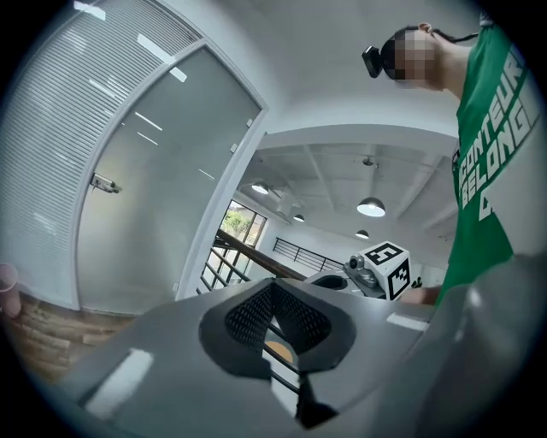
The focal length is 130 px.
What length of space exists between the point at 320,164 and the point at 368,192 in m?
1.927

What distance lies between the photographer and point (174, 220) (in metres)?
0.849

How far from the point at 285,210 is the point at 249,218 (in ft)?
7.505

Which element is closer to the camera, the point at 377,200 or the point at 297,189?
the point at 377,200

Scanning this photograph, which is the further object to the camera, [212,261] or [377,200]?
[212,261]

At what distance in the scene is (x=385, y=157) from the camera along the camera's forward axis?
2232 millimetres

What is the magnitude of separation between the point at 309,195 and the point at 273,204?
5.614ft

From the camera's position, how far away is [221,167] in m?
1.044

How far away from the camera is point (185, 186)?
858 mm

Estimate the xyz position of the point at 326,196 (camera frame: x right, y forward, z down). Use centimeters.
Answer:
(209.2, 485.6, -78.4)

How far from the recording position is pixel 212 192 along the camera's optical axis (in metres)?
1.038

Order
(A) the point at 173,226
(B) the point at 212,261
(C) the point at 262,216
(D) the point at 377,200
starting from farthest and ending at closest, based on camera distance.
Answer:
(C) the point at 262,216 → (B) the point at 212,261 → (D) the point at 377,200 → (A) the point at 173,226

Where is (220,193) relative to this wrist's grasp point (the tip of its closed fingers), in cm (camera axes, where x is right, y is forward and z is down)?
(-46.4, 94.9, -24.7)

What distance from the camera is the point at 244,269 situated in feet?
21.418

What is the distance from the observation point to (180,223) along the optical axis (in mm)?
889

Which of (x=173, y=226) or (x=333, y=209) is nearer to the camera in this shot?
(x=173, y=226)

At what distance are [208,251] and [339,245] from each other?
6.124 meters

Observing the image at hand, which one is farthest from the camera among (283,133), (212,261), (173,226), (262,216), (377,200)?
(262,216)

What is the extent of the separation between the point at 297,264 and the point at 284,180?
13.782ft

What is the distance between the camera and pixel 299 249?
6.499 meters

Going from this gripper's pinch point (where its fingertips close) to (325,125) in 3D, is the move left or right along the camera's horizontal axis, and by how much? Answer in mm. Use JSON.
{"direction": "right", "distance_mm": 436}

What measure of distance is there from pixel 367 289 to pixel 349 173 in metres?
4.025

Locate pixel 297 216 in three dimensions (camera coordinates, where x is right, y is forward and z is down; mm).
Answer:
(1135, 6045, -8)

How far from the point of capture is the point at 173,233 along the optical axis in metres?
0.854

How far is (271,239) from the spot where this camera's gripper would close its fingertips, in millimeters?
6962

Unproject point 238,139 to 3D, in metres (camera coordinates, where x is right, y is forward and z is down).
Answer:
(-0.329, 1.092, -0.719)

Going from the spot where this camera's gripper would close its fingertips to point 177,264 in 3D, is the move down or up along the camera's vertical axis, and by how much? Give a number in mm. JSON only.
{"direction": "down", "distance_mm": 360}
